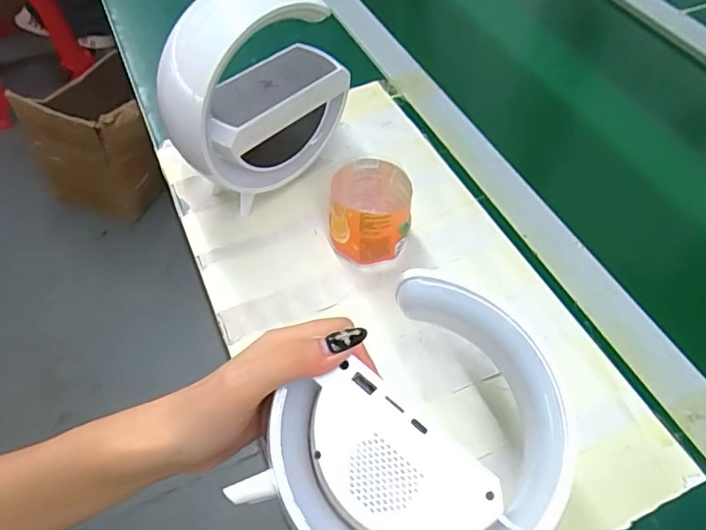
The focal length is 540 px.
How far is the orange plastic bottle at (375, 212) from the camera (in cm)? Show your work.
Endpoints: (368, 157), (368, 266)
True span: about 8.3 cm
Span in the image = 266 - 157 = 109 px
Distance = focal length * true span / span in the image = 540 * 8.3 / 109 = 41.1 cm
